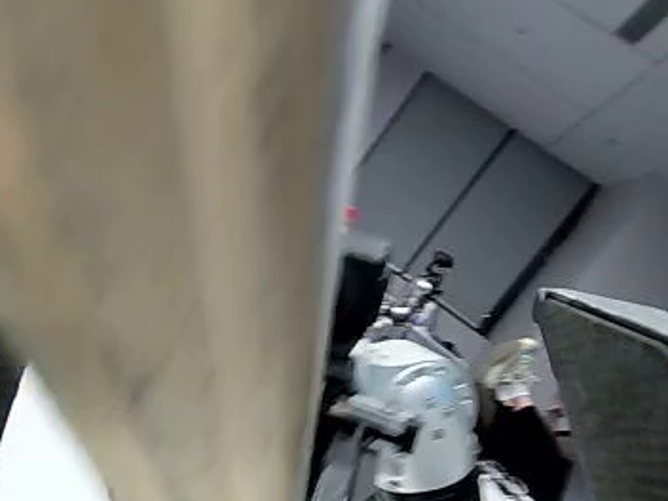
<question>How far is the spot at (x=585, y=353) from where the picture was taken, in m?</question>
<answer>about 0.083m</answer>
<question>Is the spot at (x=437, y=481) set back farther from the camera than the spot at (x=19, y=361)? Answer yes or no.</question>
<answer>yes</answer>
<question>I want to know how far the spot at (x=619, y=403) is from the camera. (in m)</question>
<answer>about 0.074m</answer>
<question>What is the distance between the spot at (x=4, y=393) and the spot at (x=596, y=350), measured point to point, in m?</question>
<answer>about 0.083m</answer>
<question>In this picture, how far from the camera is the spot at (x=4, y=393), in m?</question>
<answer>about 0.079m</answer>
